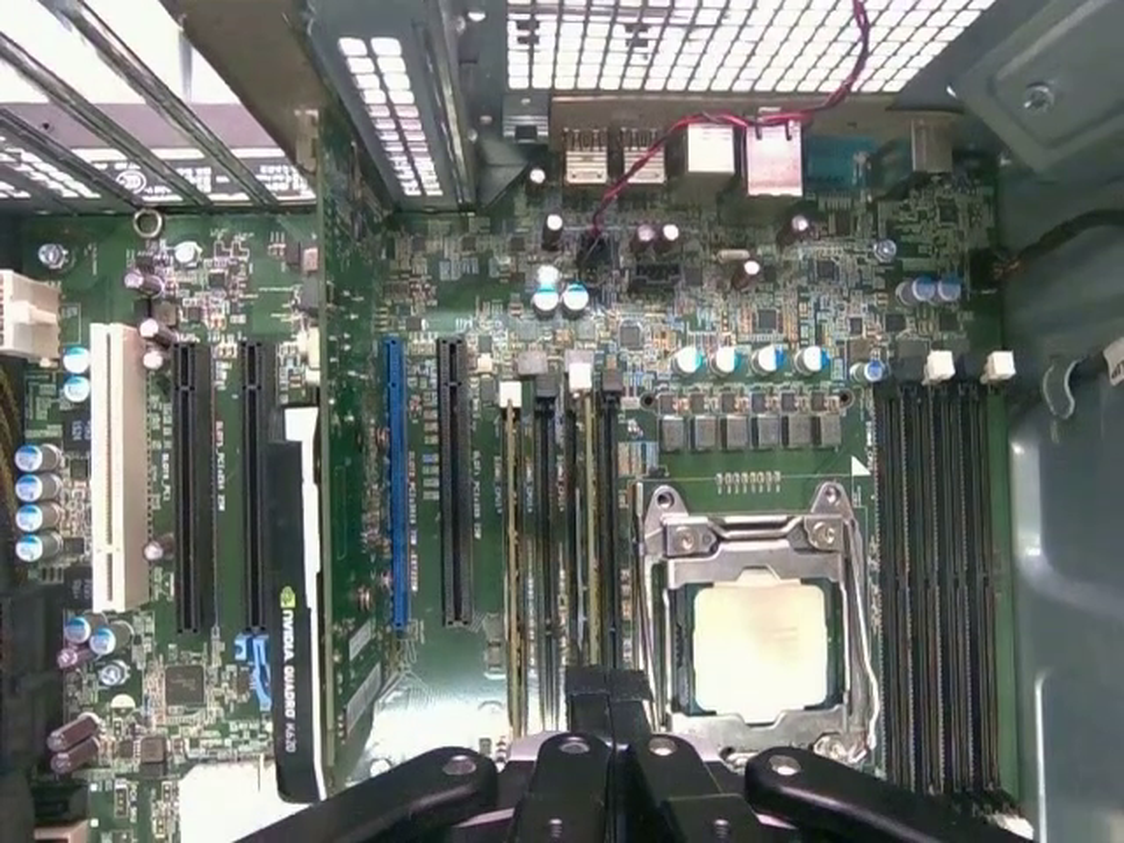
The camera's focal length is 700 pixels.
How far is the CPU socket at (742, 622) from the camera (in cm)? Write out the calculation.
Real size ≈ 7.4 cm
Edges: (642, 627), (867, 618)
Size in pixels = √((867 − 642)² + (627 − 618)²) = 225 px
Distance from the camera = focal length × real size ÷ size in pixels = 700 × 7.4 ÷ 225 = 23.0 cm
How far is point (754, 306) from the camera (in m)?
0.23
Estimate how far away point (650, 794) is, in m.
0.10
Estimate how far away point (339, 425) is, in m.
0.16
